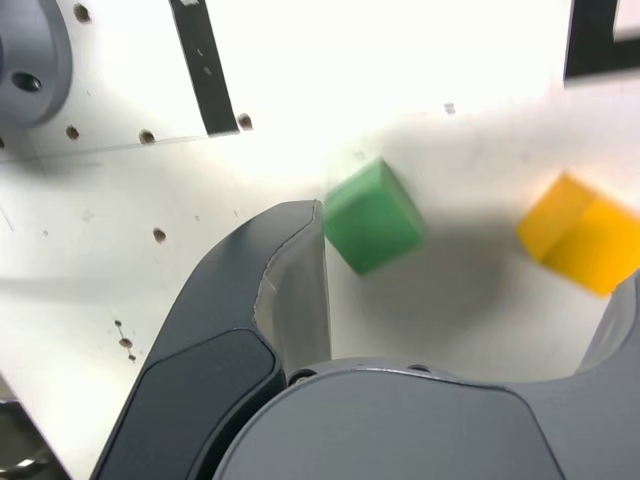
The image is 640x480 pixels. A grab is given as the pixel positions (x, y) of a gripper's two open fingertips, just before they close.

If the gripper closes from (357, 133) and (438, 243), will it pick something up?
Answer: Yes

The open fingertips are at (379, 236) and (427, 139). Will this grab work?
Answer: No

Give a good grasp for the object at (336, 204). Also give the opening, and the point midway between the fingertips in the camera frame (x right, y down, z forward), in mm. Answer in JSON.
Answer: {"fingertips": [[340, 148], [407, 258]], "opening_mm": 76, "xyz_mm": [33, -19, 221]}

